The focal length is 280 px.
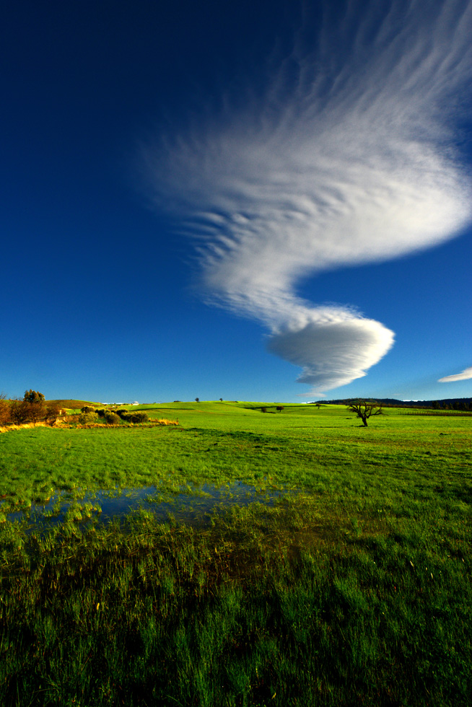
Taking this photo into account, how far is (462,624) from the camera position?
4.86 m

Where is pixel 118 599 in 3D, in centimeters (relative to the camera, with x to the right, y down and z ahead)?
(-244, 513, 586)

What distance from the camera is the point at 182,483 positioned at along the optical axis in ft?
51.8

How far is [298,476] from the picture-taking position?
17.1 meters

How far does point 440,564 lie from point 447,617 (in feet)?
6.93

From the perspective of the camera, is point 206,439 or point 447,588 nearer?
point 447,588

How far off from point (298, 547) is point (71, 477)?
14259 mm

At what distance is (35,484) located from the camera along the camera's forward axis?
14.9 metres

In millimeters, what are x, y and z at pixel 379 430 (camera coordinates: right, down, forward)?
(24534, 13163, 48188)

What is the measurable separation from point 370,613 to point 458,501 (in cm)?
974

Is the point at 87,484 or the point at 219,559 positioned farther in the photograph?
the point at 87,484

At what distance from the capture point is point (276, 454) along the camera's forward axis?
25797 millimetres

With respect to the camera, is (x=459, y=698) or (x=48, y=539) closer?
(x=459, y=698)

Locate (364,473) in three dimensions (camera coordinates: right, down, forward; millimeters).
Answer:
(7939, 7447, 17438)

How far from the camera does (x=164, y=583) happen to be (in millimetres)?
6430

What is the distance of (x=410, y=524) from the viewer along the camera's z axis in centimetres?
937

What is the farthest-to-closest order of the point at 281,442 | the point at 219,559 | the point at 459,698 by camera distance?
the point at 281,442 → the point at 219,559 → the point at 459,698

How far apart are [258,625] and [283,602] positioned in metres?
0.76

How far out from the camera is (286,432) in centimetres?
4425

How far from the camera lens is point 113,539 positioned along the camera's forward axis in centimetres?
866

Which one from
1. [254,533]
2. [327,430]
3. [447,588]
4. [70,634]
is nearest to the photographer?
[70,634]

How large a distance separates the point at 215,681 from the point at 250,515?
23.4 feet

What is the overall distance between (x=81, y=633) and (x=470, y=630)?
6649 mm
